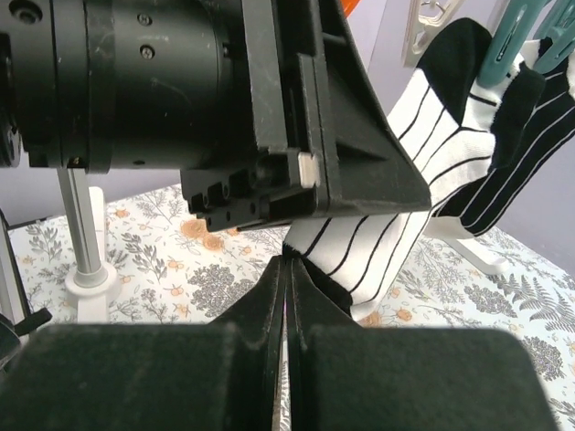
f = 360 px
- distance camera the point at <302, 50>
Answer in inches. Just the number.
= 4.5
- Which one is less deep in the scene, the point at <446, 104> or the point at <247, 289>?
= point at <446, 104>
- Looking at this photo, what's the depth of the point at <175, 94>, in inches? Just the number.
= 4.0
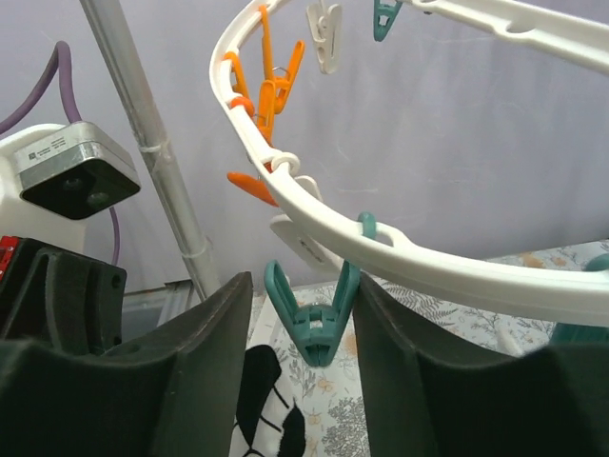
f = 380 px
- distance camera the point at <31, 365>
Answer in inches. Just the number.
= 1.4
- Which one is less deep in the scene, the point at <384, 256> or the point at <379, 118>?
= point at <384, 256>
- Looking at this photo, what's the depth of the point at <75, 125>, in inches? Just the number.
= 6.8
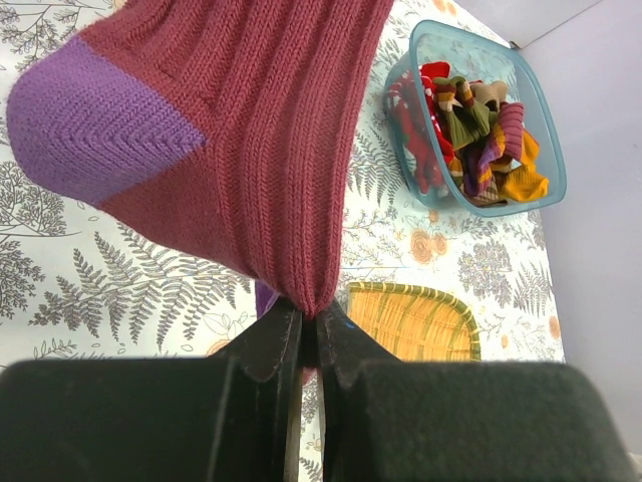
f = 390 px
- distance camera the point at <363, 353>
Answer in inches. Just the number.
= 3.1
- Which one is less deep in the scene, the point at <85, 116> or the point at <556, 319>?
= point at <85, 116>
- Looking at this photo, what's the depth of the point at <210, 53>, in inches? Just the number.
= 3.9
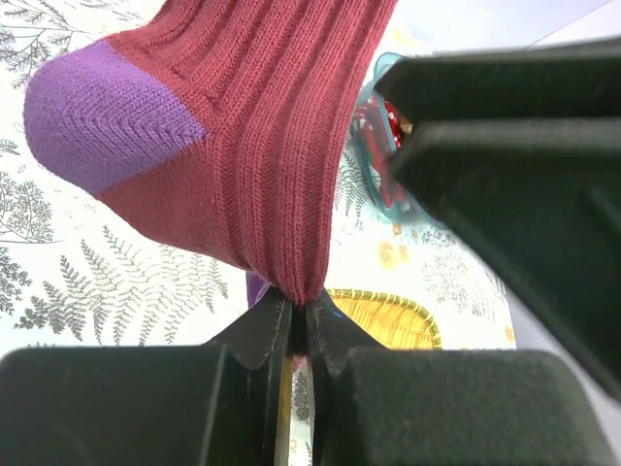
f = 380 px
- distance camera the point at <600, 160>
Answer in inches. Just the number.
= 2.6
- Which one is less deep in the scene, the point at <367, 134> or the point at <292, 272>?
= point at <292, 272>
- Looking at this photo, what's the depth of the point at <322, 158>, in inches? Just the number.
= 4.0
